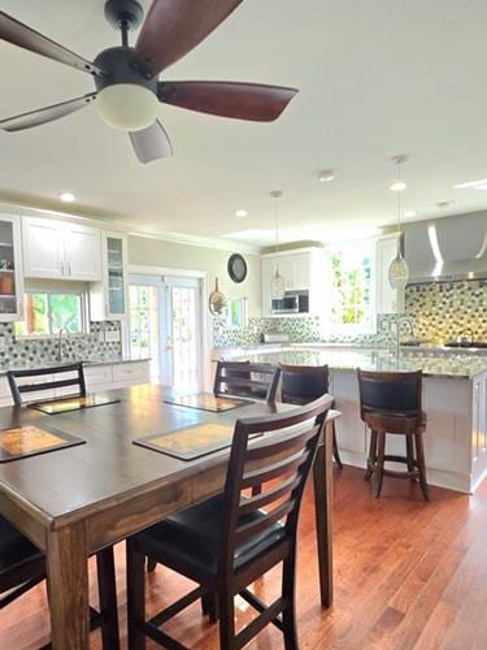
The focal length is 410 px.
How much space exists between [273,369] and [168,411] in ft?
2.10

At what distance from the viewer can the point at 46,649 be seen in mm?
1226

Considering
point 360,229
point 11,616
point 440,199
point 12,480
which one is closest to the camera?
point 12,480

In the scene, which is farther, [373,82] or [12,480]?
[373,82]

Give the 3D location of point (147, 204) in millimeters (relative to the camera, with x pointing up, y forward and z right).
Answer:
(1259, 4344, -1040)

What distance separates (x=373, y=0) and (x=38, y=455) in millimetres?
2096

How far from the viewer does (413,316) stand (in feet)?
20.3

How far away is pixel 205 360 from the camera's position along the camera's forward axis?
620 cm

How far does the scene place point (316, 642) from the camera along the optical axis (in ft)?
5.47

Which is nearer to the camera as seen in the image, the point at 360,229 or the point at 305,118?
the point at 305,118

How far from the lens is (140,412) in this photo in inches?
76.3

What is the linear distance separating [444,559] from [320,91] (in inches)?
103

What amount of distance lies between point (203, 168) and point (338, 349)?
394cm

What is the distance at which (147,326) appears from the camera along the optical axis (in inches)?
214

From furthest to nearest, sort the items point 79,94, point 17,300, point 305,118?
point 17,300
point 305,118
point 79,94

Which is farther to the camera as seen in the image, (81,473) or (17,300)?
(17,300)

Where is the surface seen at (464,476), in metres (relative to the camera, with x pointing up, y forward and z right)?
(-1.12, 3.19, 1.60)

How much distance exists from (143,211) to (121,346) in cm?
165

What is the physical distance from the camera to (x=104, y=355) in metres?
4.81

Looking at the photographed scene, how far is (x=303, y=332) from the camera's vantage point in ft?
23.5

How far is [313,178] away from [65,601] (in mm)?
3673

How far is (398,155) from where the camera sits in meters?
3.42

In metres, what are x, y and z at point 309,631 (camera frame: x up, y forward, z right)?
(-1.30, 1.73, 0.27)
